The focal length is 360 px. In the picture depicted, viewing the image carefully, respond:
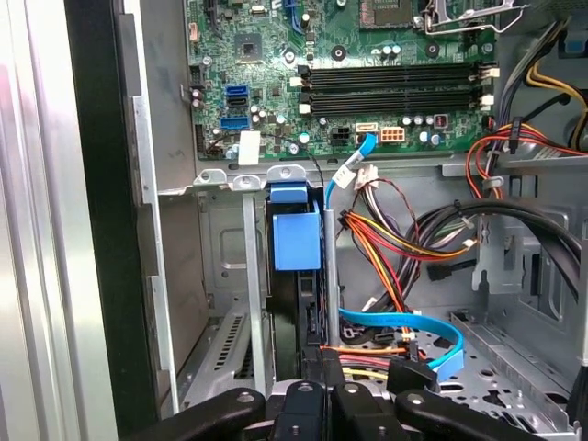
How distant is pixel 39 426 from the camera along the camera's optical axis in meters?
0.357

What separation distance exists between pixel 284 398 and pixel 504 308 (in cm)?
25.6

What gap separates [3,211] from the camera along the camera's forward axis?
12.88 inches

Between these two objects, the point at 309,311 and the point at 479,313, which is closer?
the point at 309,311

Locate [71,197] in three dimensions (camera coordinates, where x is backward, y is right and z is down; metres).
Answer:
(-0.328, -0.203, -0.026)

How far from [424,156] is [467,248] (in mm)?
91

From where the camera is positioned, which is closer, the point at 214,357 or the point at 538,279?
the point at 214,357

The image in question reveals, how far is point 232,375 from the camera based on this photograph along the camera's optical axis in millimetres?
220

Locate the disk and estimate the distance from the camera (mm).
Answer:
(296,241), 169 mm

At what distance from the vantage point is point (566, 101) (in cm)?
30.3

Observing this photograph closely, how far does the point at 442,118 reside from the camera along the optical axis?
0.294 metres

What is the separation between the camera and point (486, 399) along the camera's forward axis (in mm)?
216

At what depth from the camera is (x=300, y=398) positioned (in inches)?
4.12

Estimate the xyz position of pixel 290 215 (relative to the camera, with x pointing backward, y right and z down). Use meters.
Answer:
(-0.167, -0.002, -0.005)

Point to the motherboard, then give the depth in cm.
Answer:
(349, 74), 29.0 cm

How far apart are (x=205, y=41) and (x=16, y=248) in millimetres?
254

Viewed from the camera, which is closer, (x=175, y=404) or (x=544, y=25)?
(x=175, y=404)

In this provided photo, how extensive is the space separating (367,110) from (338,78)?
3.4 centimetres

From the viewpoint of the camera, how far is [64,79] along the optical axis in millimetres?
314
